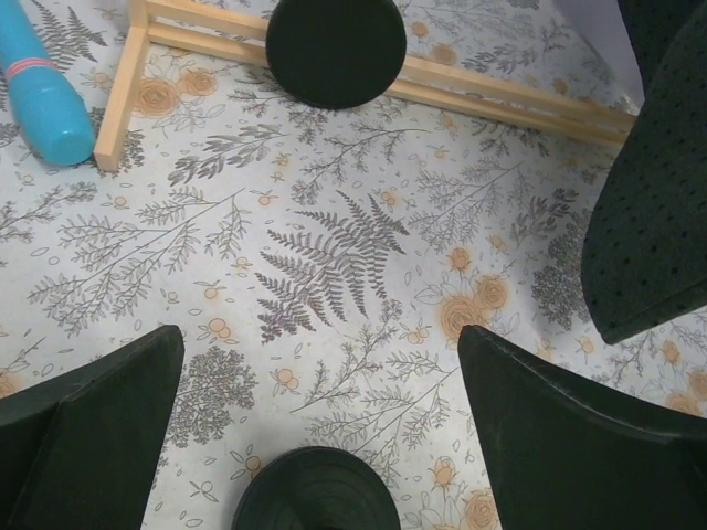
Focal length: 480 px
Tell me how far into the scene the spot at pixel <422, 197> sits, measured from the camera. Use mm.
I'd estimate 427mm.
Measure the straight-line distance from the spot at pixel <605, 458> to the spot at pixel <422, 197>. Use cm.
Just about 36.4cm.
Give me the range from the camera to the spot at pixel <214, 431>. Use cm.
The depth is 30.4cm.
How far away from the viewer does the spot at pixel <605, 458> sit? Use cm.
Approximately 7.4cm.
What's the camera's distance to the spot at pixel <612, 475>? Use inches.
I'd say 2.9in.
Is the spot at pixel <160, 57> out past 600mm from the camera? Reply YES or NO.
NO
